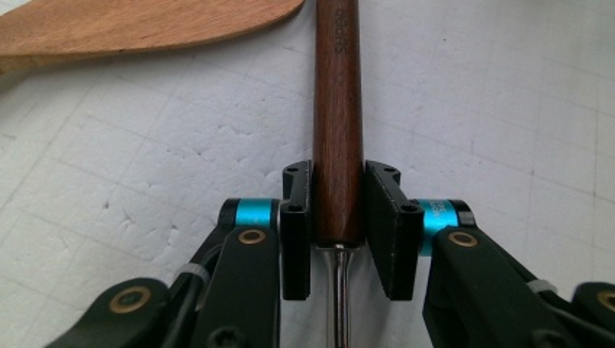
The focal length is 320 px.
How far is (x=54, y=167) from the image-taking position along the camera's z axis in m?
0.11

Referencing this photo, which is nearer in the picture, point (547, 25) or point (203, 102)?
point (203, 102)

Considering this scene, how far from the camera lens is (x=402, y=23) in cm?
14.2

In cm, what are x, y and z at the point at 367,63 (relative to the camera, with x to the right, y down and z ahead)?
(2.6, -4.7, 13.3)

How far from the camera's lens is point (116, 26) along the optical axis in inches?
4.66

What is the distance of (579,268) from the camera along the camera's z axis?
0.11 metres

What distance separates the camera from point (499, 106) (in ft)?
0.43

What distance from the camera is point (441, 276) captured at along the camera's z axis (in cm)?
6.4

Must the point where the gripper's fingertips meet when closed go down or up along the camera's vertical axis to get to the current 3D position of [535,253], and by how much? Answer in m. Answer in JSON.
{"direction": "down", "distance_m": 0.022}

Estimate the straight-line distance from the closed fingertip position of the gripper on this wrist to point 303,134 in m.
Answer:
0.03

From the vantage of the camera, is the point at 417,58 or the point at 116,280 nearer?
the point at 116,280

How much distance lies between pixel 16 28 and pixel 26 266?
0.276ft

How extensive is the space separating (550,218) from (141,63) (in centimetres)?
16.9

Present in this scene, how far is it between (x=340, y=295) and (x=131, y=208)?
7.5cm

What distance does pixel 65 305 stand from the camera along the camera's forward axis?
0.10 m

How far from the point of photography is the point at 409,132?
0.12 m

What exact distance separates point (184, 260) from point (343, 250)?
5.3 centimetres

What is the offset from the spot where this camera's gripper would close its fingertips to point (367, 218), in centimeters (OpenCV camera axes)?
(0.6, 0.6, -2.4)

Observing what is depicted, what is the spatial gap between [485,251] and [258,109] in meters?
0.09

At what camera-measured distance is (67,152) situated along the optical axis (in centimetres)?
11.3

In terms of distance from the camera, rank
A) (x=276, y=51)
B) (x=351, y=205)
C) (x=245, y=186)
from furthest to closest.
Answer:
(x=276, y=51)
(x=245, y=186)
(x=351, y=205)

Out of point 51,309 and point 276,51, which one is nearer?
point 51,309

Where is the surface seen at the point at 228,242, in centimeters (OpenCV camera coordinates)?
(-1.6, 1.4, 6.4)

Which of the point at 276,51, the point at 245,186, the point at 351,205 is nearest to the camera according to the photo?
the point at 351,205

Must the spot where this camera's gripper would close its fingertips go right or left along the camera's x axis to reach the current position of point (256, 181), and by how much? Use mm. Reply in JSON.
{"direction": "left", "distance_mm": 29}

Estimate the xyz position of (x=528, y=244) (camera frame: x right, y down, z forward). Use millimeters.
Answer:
(79, 26, 110)

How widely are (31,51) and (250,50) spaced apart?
7.7cm
